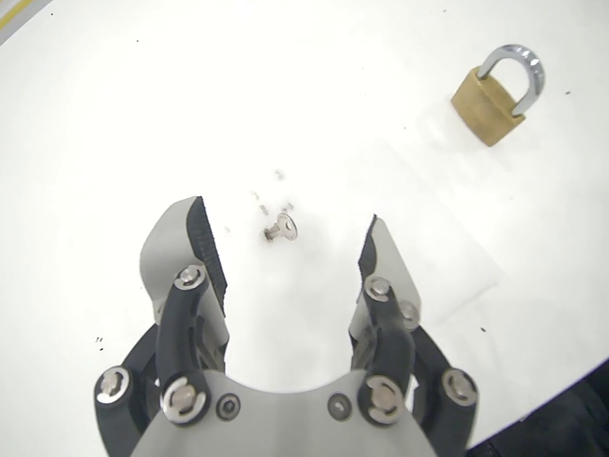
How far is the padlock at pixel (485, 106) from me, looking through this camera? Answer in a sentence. The distance between the lens and the padlock at pixel (485, 106) is 16 cm.
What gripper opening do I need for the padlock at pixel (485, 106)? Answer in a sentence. The estimated width of the padlock at pixel (485, 106) is 4 cm.
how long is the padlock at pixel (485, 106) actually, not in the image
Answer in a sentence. The object referred to as the padlock at pixel (485, 106) is roughly 6 cm long.
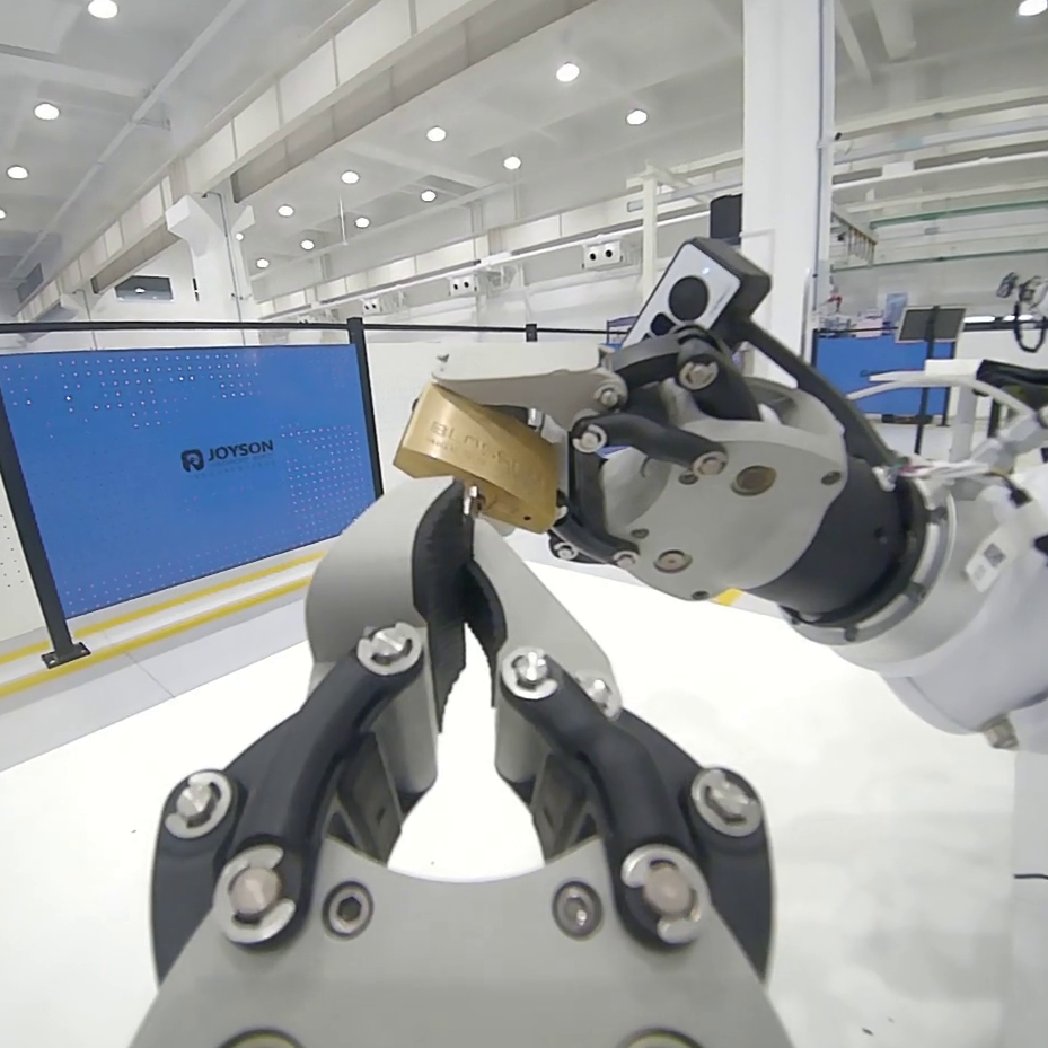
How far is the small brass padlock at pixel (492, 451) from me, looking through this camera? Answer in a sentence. The distance between the lens and the small brass padlock at pixel (492, 451) is 16 cm.
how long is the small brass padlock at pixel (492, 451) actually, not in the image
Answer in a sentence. The object referred to as the small brass padlock at pixel (492, 451) is roughly 5 cm long.
